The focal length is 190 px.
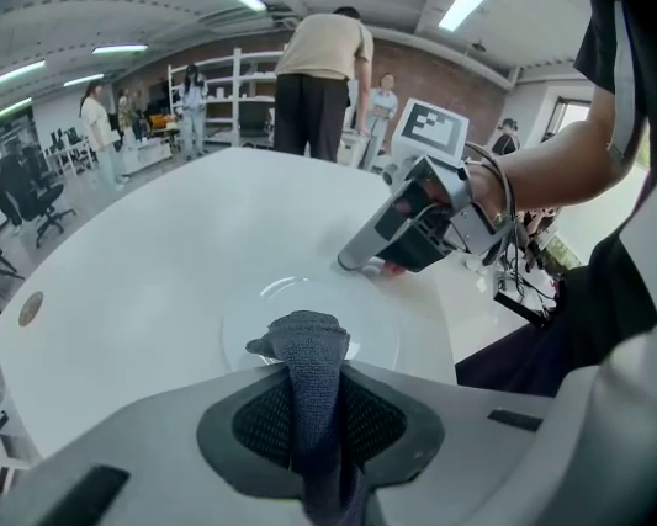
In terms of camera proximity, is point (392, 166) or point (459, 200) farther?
point (392, 166)

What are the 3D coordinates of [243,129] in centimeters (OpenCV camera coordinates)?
(-174.2, -286.8, 325.4)

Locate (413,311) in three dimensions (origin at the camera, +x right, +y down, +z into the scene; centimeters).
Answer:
(10.6, 5.8, 21.9)

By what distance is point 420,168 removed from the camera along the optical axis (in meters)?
0.16

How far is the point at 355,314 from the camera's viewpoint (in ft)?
0.65

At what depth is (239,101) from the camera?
2.95 metres

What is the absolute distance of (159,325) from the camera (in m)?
0.14

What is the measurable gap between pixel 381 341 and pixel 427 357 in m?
0.06

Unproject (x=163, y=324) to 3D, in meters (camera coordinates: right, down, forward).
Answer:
(-0.161, 0.061, 0.138)

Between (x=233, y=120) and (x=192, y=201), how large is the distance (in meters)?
4.54

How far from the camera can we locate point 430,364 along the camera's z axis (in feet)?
0.57

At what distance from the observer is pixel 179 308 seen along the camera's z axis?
0.508 feet

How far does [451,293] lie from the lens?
1552mm

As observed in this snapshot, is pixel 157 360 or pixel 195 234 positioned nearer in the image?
pixel 157 360

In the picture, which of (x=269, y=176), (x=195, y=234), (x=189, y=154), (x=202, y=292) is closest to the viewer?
(x=202, y=292)

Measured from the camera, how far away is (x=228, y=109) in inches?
127.02

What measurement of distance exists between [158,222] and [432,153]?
0.38 metres

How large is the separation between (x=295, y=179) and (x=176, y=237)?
0.32 metres

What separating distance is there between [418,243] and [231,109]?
515.7 centimetres

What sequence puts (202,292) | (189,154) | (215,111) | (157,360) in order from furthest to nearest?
(215,111) → (189,154) → (202,292) → (157,360)

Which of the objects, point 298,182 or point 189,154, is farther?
point 189,154

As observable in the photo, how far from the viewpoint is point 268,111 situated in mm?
3098

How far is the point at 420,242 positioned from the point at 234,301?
0.22 m
